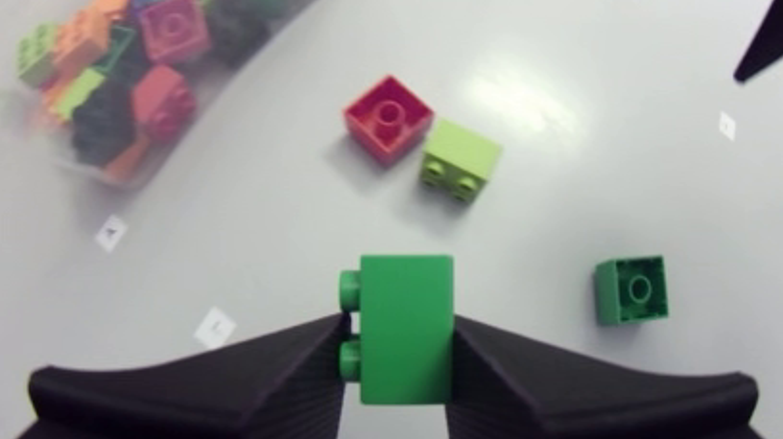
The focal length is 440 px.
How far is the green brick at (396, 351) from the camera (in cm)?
10.3
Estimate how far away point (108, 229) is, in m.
0.206
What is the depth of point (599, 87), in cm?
23.7
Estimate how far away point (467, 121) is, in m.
0.228
